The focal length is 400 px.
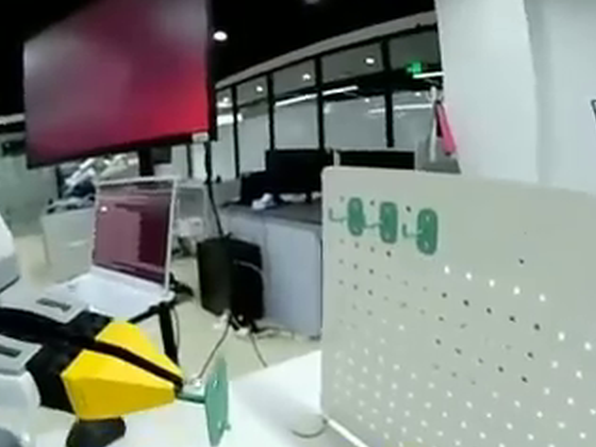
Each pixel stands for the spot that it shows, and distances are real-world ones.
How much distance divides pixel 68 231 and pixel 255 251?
2191 mm

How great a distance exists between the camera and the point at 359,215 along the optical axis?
0.457m

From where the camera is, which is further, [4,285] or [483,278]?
[483,278]

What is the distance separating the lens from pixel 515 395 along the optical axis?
0.301 metres

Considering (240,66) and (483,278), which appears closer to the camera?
(483,278)

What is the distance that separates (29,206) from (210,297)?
4.004m

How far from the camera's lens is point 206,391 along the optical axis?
0.481ft

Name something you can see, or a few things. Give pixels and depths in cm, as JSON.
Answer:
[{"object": "green hook assembly", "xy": [214, 400], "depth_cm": 15.3}, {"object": "large red screen", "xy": [117, 63], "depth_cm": 66.5}, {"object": "laptop", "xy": [129, 240], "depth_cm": 84.3}, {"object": "mounting plate", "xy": [547, 357], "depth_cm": 27.6}]

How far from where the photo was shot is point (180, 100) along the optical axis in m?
0.616

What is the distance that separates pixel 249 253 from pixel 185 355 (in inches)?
32.03

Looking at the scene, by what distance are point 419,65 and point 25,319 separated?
398.1cm

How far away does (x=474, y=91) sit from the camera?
242.0 centimetres

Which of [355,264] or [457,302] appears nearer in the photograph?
[457,302]

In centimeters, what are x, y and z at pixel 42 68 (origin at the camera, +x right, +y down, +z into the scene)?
(-60.2, -40.4, 77.7)

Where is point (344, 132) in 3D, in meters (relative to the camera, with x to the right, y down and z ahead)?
(0.538, -1.041, 4.480)

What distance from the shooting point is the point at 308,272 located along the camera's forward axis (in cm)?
240.1

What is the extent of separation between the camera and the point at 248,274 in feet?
8.805

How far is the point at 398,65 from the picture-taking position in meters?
3.758
